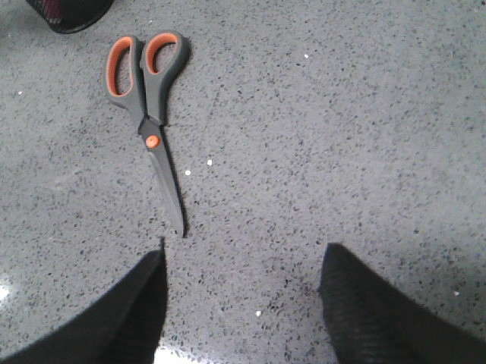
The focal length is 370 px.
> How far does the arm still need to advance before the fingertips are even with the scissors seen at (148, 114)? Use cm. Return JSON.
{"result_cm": 19.7}
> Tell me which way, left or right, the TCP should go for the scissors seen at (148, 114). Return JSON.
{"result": "left"}
